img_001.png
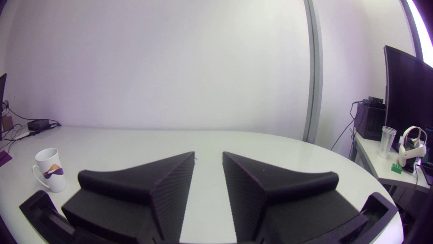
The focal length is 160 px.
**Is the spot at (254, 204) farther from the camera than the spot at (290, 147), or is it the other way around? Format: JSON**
{"estimate": "spot at (290, 147)"}

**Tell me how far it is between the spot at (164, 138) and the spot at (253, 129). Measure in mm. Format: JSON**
{"estimate_mm": 471}

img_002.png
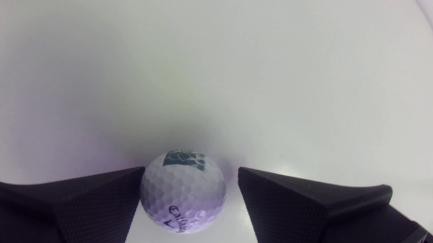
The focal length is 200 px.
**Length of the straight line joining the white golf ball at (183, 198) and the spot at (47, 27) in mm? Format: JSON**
{"estimate_mm": 172}

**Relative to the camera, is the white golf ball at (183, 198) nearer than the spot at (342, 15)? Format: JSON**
{"estimate": true}

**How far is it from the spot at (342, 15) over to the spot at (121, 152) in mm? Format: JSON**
{"estimate_mm": 233}

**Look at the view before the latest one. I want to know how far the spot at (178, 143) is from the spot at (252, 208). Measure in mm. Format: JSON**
{"estimate_mm": 574}

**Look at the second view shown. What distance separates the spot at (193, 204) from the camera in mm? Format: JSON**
{"estimate_mm": 89}

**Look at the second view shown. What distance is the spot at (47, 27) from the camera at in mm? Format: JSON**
{"estimate_mm": 112}

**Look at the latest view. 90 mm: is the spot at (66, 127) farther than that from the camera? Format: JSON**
{"estimate": true}

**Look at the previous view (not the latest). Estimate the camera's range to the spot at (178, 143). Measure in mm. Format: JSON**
{"estimate_mm": 617}

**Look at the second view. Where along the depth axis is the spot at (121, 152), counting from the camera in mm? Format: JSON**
{"estimate_mm": 115}

